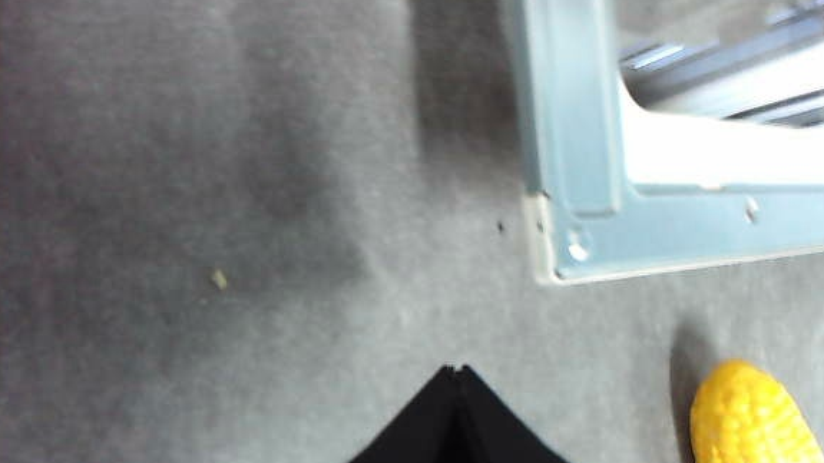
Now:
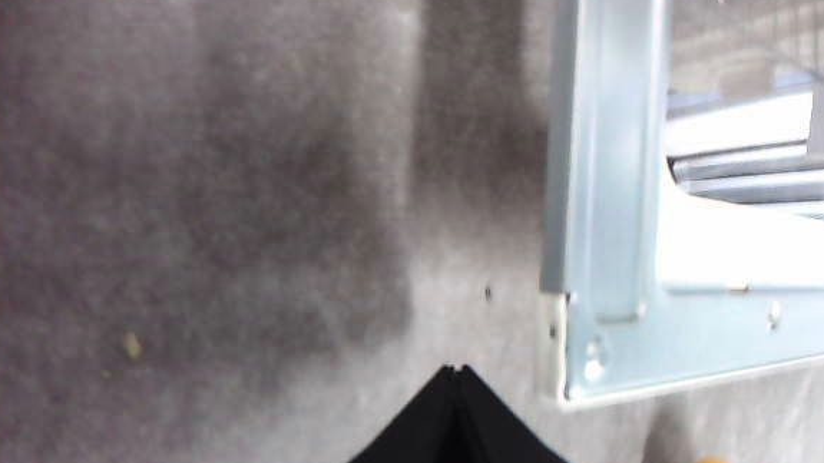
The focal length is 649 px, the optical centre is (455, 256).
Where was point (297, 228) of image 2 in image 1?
[331, 182]
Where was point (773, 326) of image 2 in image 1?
[752, 219]
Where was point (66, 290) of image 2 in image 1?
[166, 240]
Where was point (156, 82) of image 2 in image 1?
[210, 77]
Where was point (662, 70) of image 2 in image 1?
[605, 7]
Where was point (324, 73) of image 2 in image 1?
[336, 56]
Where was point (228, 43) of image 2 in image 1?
[258, 42]
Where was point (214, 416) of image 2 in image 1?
[287, 334]
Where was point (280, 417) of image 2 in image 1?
[339, 335]
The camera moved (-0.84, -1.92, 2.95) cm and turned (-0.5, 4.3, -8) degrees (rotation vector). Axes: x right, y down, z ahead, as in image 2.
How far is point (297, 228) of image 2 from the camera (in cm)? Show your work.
Same point in image 1: (331, 182)
Lens distortion: small
Corrected for the turn = (331, 182) rotated by (0.5, -4.3, 8) degrees = (292, 155)
Disparity in y = 155 - 228 = -73 px
Pixels from centre = 155 - 256 = -101 px
Depth = (focal length · move down - pixels from centre · move ahead) / disparity = (649 · (-1.92) - (-101) · 2.95) / (-73) = (-1246.08 - (-297.95)) / (-73) = -948.13 / (-73) = 13.0 cm
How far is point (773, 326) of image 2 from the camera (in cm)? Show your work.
Same point in image 1: (752, 219)
Lens distortion: small
Corrected for the turn = (752, 219) rotated by (0.5, -4.3, 8) degrees = (698, 252)
Disparity in x = 698 - 773 = -75 px
Pixels from centre = 698 - 455 = 243 px
Depth = (focal length · move right - pixels from centre · move ahead) / disparity = (649 · (-0.84) - 243 · 2.95) / (-75) = (-545.16 - 716.85) / (-75) = -1262.01 / (-75) = 16.8 cm
